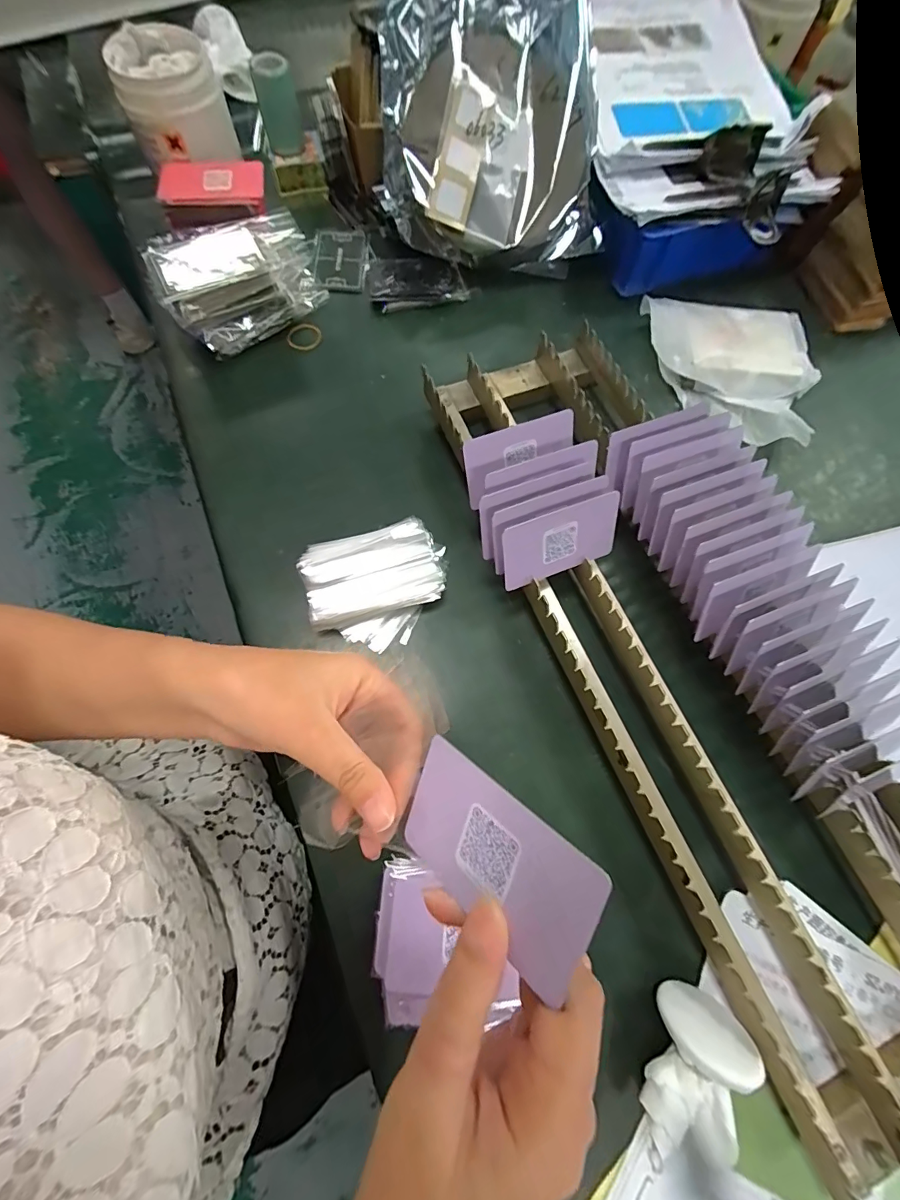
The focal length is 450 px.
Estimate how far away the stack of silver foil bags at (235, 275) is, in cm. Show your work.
Opposite edges: (157, 302), (310, 244)
Physical span ~ 15.2 cm
Span in pixels = sqrt((310 - 157)**2 + (302 - 244)**2) = 164 px
Depth = focal length * physical span / span in pixels = 450 * 15.2 / 164 = 41.7 cm
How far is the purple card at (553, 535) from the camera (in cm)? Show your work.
Opposite edges: (503, 562), (617, 520)
Physical span ~ 8.2 cm
Span in pixels = sqrt((617 - 503)**2 + (562 - 520)**2) = 121 px
Depth = focal length * physical span / span in pixels = 450 * 8.2 / 121 = 30.5 cm
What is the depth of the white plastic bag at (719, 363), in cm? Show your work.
Opposite edges: (659, 372), (819, 372)
Physical span ~ 14.7 cm
Span in pixels = 819 - 659 = 160 px
Depth = focal length * physical span / span in pixels = 450 * 14.7 / 160 = 41.3 cm
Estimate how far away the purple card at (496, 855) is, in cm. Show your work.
Opposite edges: (437, 736), (560, 1007)
Physical span ~ 11.2 cm
Span in pixels = sqrt((560 - 437)**2 + (1007 - 736)**2) = 298 px
Depth = focal length * physical span / span in pixels = 450 * 11.2 / 298 = 16.9 cm
